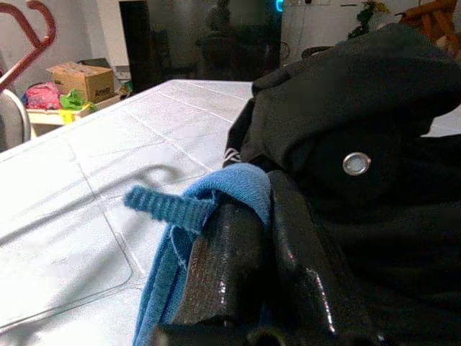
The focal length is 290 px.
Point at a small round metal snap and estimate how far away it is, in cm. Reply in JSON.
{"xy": [353, 163], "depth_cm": 15.2}
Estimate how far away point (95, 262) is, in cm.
19.7
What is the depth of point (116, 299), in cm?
16.9
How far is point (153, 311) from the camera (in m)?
0.085
